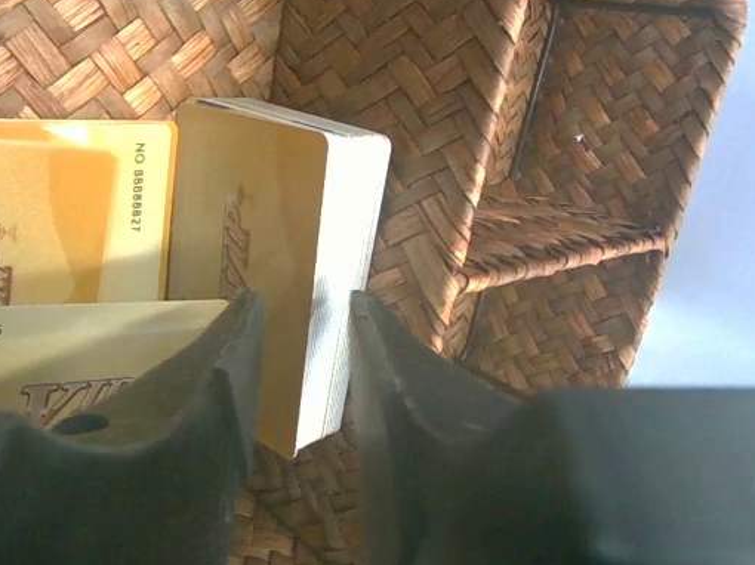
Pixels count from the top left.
The forward offset of the yellow credit card near (65, 179) from the gripper's fingertips along the gripper's pointing direction is 0.021 meters.
The yellow credit card near (65, 179) is positioned to the gripper's left.
The gold credit card near (48, 357) lies roughly 0.053 meters from the fingertips.
